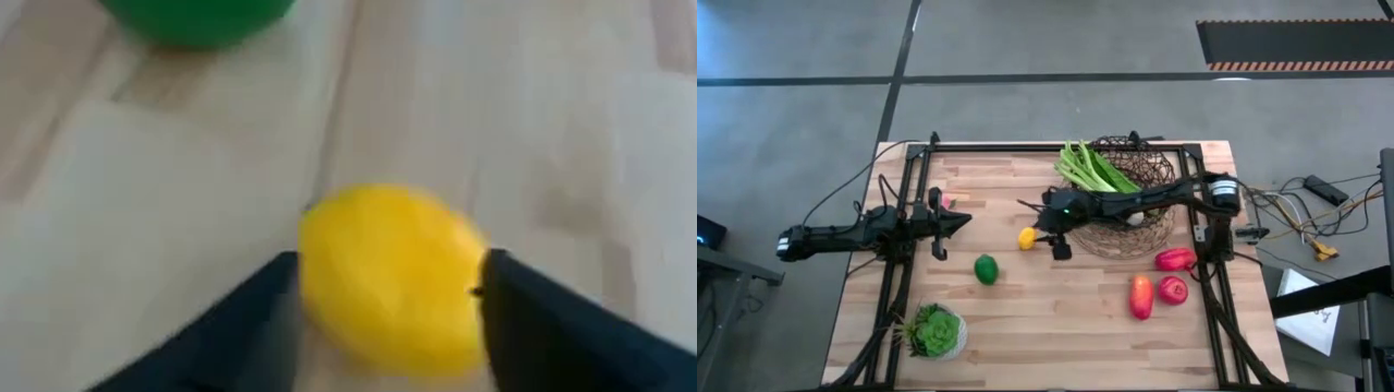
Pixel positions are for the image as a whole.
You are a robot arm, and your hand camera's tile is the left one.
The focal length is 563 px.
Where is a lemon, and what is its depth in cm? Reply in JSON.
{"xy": [391, 277], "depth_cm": 15.8}
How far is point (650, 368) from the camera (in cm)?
6.3
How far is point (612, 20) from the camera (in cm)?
28.2
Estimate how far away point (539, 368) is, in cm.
8.0
